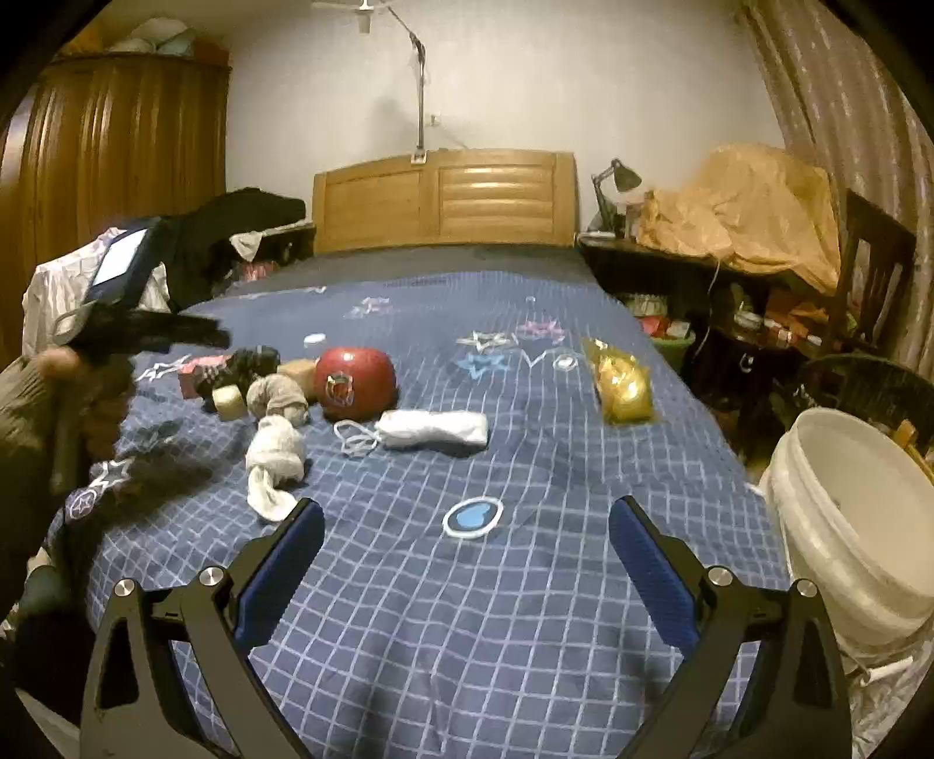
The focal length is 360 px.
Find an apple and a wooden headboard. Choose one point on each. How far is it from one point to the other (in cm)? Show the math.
Apple: pixel (355, 383), depth: about 30.6 cm
Wooden headboard: pixel (444, 199), depth: about 172.7 cm
Difference across the image: about 105.5 cm
Depth difference = 172.7 - 30.6 = 142.1 cm
Total distance = sqrt(difference across the image^2 + depth difference^2) = sqrt(105.5^2 + 142.1^2) = 177.0 cm
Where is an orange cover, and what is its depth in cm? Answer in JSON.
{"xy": [742, 211], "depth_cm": 102.3}
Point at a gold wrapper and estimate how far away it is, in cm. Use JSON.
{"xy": [622, 383], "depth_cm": 28.9}
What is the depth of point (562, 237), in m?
1.692
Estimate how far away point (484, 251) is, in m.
1.544
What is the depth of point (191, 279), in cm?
138.5
